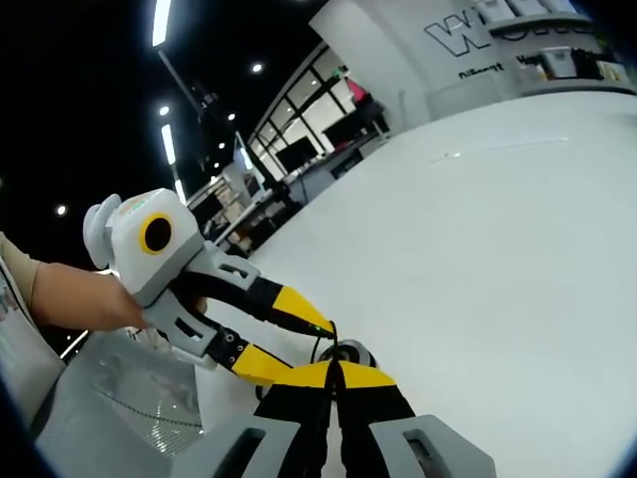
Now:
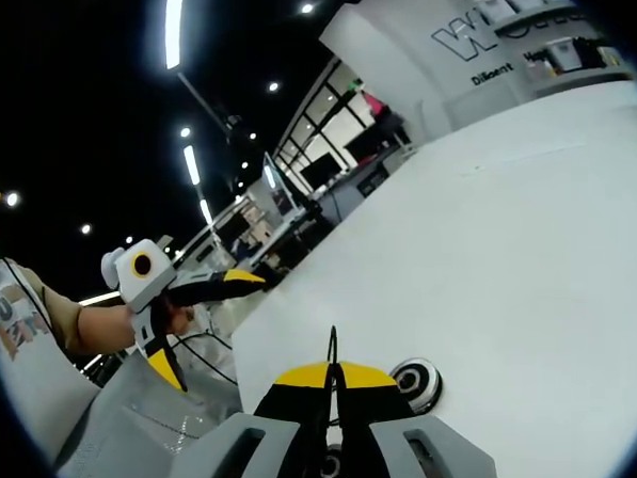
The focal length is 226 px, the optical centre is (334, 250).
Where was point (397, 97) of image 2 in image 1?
[380, 86]
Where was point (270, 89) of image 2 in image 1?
[253, 70]
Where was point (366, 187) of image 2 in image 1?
[340, 172]
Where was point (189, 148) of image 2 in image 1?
[167, 127]
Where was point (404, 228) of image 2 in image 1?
[366, 212]
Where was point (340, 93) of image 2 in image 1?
[324, 78]
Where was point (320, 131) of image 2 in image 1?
[300, 115]
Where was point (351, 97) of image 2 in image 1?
[334, 83]
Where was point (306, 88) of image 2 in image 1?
[290, 71]
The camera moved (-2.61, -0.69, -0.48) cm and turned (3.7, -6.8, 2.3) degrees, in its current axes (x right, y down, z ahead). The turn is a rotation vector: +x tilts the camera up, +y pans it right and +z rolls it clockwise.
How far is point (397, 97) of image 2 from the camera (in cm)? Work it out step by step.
Same point in image 1: (380, 86)
Lens distortion: too large to triangulate
Depth by eye ≈ 183.8 cm
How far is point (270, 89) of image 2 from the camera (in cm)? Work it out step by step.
Same point in image 1: (253, 70)
Lens distortion: too large to triangulate
Depth by eye ≈ 255.9 cm
